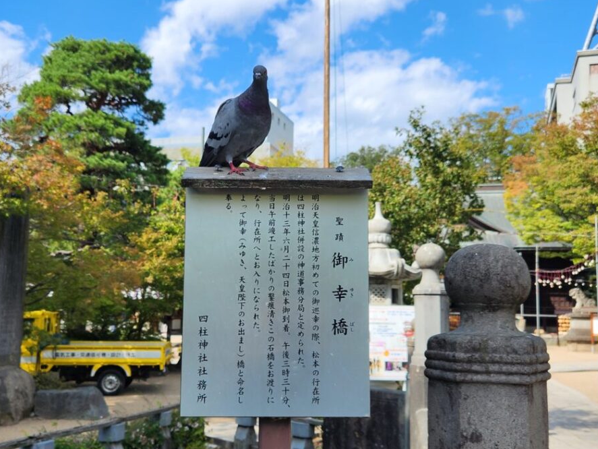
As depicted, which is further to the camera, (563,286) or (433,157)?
(563,286)

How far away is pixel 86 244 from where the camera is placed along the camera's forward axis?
15.6 meters

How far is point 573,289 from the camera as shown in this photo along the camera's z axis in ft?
79.6

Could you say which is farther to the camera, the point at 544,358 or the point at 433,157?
the point at 433,157

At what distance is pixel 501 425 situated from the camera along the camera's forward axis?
1736 mm

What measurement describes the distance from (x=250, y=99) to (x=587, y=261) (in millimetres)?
21126

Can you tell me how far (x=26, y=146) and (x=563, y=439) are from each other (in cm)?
972

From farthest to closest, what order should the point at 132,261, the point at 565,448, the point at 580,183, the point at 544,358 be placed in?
the point at 580,183, the point at 132,261, the point at 565,448, the point at 544,358

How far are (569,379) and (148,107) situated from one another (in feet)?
53.8

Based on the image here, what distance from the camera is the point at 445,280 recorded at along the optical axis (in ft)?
6.46

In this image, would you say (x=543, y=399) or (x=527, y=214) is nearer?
(x=543, y=399)

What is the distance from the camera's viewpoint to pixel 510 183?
2440 centimetres

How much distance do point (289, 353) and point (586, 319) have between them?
22.7m

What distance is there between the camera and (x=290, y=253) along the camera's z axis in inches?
100

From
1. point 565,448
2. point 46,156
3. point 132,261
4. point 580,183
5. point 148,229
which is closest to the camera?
point 565,448

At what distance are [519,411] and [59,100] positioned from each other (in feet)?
65.1

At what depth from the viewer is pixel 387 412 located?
477 cm

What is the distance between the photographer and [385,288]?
29.1 feet

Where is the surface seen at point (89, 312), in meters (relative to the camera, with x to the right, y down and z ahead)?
(-4.86, 2.04, 12.02)

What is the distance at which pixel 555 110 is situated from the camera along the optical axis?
33.3m

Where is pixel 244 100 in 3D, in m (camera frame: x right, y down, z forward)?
(-0.28, -0.63, 2.69)

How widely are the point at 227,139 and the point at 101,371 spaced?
11401 millimetres

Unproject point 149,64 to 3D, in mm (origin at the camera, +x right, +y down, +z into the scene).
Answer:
(-5582, -5965, 19565)
